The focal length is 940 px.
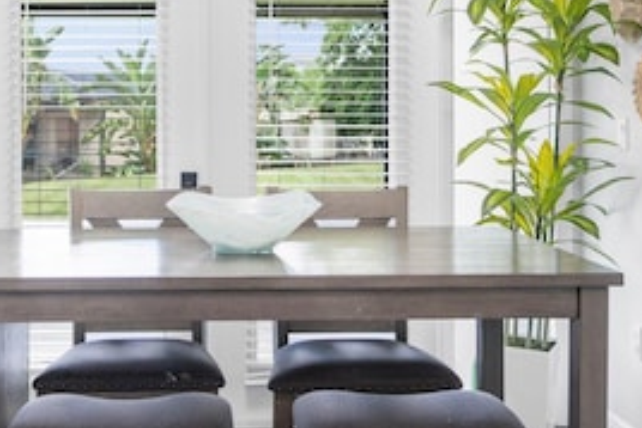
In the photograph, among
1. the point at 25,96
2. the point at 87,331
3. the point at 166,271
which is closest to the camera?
the point at 166,271

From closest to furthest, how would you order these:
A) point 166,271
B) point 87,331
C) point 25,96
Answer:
point 166,271
point 87,331
point 25,96

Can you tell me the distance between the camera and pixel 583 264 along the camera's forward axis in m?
2.06

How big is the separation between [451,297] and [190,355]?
929mm

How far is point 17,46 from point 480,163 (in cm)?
213

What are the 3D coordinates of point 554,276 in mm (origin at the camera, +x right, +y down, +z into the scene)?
(452, 117, 1930)

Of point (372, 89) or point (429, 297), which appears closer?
point (429, 297)

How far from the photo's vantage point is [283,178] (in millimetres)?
3926

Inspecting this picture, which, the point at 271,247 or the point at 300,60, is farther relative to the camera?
the point at 300,60

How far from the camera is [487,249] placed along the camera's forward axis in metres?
2.27

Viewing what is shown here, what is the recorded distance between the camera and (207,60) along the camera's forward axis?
12.5 feet

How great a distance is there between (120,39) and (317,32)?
0.82 metres

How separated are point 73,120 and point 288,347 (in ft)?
5.43

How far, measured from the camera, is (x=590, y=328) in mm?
1978

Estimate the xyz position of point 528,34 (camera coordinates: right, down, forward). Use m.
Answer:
(0.83, -0.73, 3.86)

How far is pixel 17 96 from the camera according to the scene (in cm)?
373

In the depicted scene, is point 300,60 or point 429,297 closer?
point 429,297

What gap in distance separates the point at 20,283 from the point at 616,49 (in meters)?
2.53

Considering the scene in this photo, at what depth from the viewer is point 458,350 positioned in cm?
436

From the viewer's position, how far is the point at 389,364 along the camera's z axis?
98.1 inches

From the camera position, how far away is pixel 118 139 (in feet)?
12.5

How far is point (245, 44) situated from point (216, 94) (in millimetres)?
241

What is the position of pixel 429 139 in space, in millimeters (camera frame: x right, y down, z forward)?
(448, -317, 3990)
